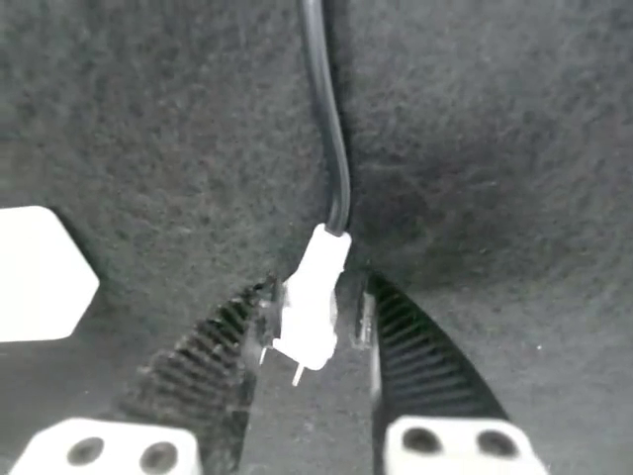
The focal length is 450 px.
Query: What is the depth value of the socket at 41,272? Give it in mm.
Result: Its depth is about 122 millimetres.
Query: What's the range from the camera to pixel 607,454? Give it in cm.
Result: 19.1 centimetres from the camera.
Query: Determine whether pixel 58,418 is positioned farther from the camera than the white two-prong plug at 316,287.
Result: Yes.
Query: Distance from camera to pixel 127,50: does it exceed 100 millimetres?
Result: No.
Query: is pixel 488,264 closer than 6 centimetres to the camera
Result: No.
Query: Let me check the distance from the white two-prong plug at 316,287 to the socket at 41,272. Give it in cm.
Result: It comes to 7.5 centimetres.
